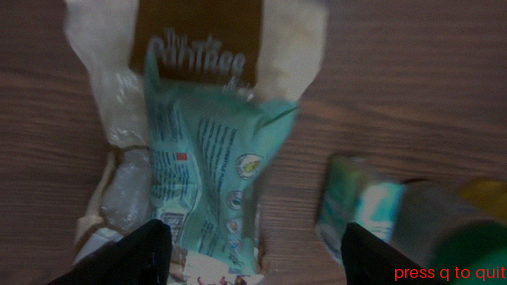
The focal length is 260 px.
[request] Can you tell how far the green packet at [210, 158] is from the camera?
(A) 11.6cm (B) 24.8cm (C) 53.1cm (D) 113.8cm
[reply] A
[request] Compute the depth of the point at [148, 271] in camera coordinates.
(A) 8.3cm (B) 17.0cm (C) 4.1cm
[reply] A
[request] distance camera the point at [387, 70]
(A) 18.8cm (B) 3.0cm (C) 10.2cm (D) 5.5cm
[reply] A
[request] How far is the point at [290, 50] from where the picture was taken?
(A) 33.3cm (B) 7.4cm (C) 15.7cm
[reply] C
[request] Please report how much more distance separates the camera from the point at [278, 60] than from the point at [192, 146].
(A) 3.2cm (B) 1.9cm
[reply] A
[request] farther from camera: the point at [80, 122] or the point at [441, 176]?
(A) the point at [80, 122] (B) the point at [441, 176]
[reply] B
